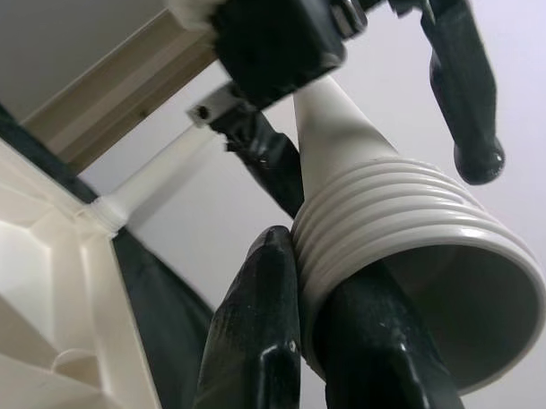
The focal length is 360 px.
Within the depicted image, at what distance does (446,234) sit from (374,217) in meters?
0.012

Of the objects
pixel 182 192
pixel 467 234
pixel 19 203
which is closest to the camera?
pixel 467 234

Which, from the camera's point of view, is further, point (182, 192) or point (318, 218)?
point (182, 192)

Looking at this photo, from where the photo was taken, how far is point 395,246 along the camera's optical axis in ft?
0.202

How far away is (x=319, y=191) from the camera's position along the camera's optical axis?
3.24 inches

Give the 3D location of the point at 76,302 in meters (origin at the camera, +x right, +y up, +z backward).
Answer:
(-0.173, -0.086, -0.320)

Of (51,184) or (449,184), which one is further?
(51,184)

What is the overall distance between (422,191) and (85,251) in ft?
1.297

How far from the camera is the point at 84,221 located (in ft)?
1.388

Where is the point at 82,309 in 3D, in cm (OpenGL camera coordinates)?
(-16.6, -9.1, -31.6)

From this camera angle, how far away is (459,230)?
0.203 ft

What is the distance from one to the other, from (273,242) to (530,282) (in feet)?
0.159

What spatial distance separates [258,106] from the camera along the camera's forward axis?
0.136m

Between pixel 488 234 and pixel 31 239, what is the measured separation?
39.6 cm

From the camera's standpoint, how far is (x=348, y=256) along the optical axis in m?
0.065

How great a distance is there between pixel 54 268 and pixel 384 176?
0.359 metres

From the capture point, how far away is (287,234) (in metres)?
0.083

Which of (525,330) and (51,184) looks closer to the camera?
(525,330)

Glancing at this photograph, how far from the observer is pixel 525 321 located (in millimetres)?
71

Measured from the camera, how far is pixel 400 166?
0.258 ft

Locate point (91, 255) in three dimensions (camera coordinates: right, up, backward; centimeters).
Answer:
(-19.6, -5.5, -39.2)

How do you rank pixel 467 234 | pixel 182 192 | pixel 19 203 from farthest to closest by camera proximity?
1. pixel 182 192
2. pixel 19 203
3. pixel 467 234

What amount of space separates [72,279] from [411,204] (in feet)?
1.166
